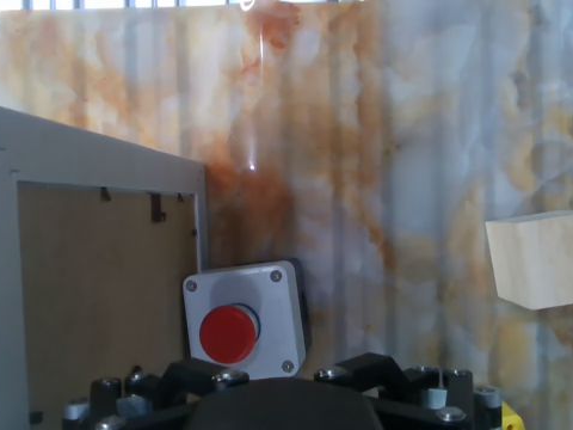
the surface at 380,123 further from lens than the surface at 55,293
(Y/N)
Y
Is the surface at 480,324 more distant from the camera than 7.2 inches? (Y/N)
Y
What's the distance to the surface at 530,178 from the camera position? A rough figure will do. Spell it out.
Seventeen inches
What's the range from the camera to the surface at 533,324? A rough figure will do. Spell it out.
Seventeen inches
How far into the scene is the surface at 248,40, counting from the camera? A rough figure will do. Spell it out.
Seventeen inches
